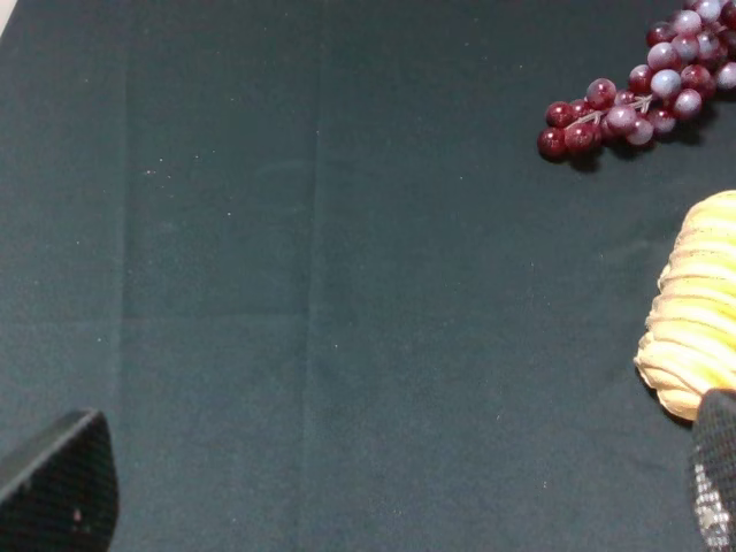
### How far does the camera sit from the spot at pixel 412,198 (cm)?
Roughly 44.2 cm from the viewpoint.

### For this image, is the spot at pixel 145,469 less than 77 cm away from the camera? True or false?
true

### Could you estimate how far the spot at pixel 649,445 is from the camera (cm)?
That's 36.3 cm.

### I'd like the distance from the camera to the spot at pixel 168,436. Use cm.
I'd say 35.3 cm.

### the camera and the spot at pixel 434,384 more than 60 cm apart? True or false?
false

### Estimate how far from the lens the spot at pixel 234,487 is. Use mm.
I'd say 341 mm.

